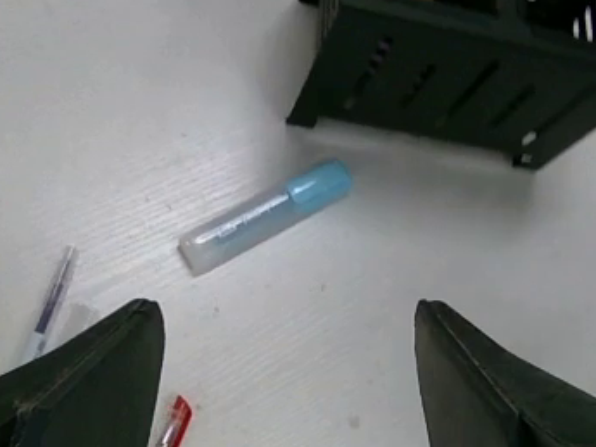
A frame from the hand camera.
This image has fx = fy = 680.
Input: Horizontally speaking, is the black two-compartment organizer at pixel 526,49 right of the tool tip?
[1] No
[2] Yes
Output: [2]
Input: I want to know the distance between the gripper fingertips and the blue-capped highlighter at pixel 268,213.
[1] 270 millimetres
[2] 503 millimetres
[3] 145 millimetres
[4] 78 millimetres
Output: [1]
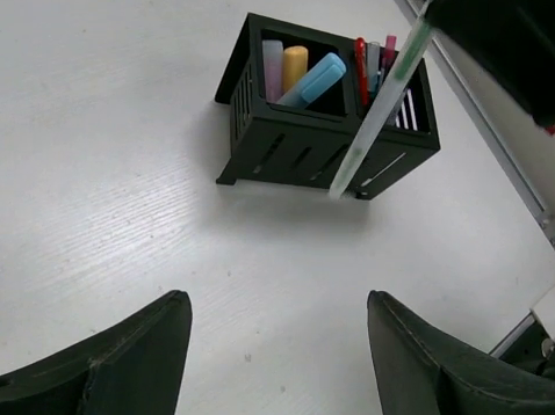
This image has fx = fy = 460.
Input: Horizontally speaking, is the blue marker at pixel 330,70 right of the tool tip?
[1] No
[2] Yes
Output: [2]
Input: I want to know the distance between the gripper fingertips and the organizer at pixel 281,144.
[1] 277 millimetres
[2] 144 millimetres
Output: [1]
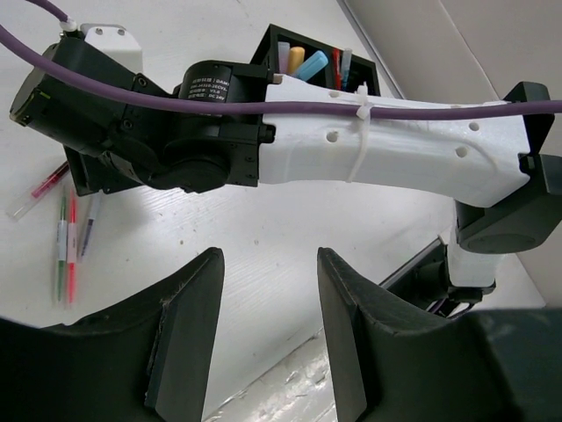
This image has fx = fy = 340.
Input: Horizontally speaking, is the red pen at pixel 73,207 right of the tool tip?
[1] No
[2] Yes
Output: [1]
